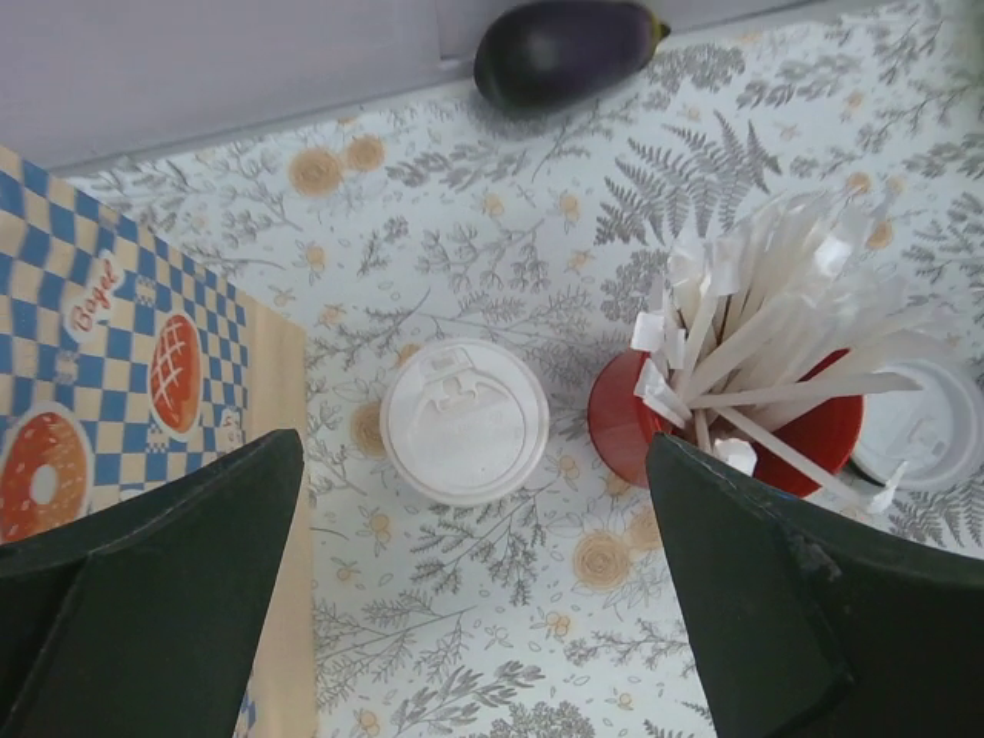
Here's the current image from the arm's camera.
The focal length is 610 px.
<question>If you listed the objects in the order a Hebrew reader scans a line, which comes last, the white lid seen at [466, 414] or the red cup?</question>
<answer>the white lid</answer>
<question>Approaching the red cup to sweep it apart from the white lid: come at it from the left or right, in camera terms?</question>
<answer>left</answer>
